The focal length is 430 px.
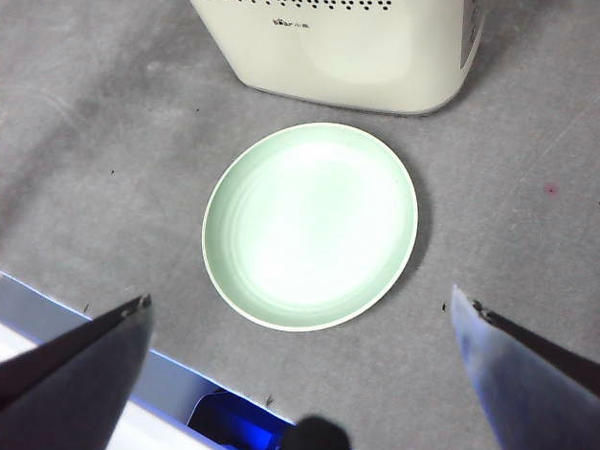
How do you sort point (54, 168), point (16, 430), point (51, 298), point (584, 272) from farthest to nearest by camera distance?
1. point (54, 168)
2. point (51, 298)
3. point (584, 272)
4. point (16, 430)

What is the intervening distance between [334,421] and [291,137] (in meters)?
0.258

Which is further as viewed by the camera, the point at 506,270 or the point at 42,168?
the point at 42,168

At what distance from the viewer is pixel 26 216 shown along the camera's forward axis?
514 mm

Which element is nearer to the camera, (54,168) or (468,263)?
(468,263)

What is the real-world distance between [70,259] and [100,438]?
420mm

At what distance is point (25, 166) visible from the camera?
547 mm

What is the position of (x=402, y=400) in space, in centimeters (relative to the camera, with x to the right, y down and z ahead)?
(7.9, 13.5, 33.3)

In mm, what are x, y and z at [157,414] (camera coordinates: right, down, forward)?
(-123, 163, 378)

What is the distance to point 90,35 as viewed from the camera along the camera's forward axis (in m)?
0.606

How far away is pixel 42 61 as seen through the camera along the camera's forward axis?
0.616 meters

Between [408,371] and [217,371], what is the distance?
0.164m

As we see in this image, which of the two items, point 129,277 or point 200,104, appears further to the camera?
point 200,104

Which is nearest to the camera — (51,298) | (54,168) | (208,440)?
(208,440)

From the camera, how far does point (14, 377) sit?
0.081 meters

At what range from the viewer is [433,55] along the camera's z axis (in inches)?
13.11

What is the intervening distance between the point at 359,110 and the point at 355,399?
0.273 meters

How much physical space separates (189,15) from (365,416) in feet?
1.684

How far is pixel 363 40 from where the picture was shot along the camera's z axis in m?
0.330

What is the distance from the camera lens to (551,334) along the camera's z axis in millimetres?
319

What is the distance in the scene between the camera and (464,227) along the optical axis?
366 millimetres

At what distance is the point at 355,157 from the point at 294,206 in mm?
75

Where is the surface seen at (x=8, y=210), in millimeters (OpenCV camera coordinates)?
(-351, -18, 527)
